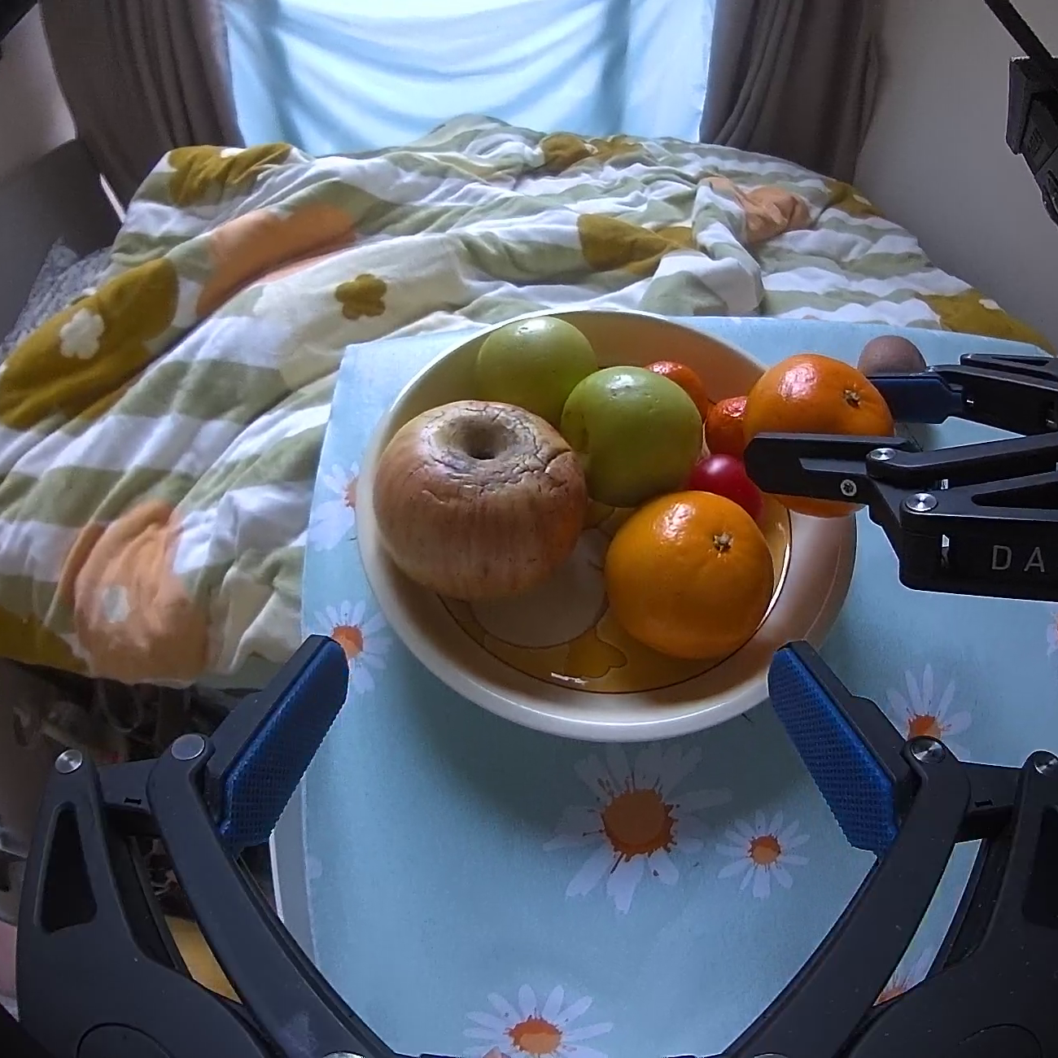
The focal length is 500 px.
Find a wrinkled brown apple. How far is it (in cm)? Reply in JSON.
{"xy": [479, 497], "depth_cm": 14.2}
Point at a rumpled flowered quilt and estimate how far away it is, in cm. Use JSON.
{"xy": [321, 326], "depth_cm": 53.6}
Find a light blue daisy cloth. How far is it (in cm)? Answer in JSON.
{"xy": [646, 896], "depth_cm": 13.5}
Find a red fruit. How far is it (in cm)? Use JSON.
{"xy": [727, 481], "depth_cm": 19.4}
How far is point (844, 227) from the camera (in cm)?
77.7
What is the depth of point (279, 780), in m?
0.070
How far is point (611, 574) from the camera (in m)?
0.164
